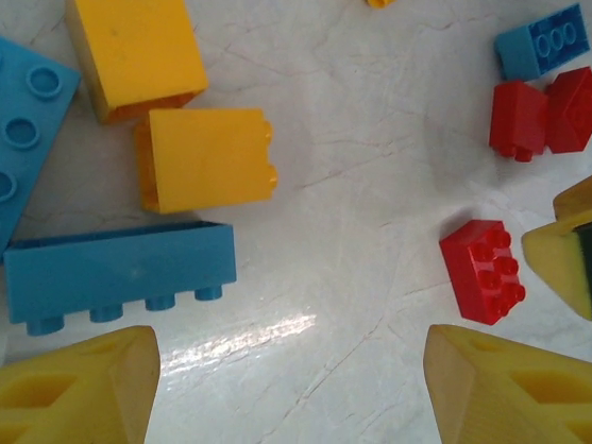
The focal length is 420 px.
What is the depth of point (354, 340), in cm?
19.8
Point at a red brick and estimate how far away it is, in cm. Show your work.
Position in the image: (484, 269)
Endpoints: (468, 221), (499, 320)
Size in pixels = √((499 − 468)² + (320 − 221)²) = 104 px
Real size ≈ 5.5 cm
Distance from the camera = focal length × real size ÷ size in pixels = 420 × 5.5 ÷ 104 = 22.2 cm
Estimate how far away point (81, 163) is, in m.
0.143
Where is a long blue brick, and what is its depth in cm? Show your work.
Position in the image: (119, 275)
Endpoints: (7, 290), (235, 264)
Size in pixels = √((235 − 7)² + (290 − 264)²) = 229 px
Real size ≈ 6.3 cm
Distance from the camera = focal length × real size ÷ size in pixels = 420 × 6.3 ÷ 229 = 11.6 cm
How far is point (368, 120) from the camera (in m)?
0.205
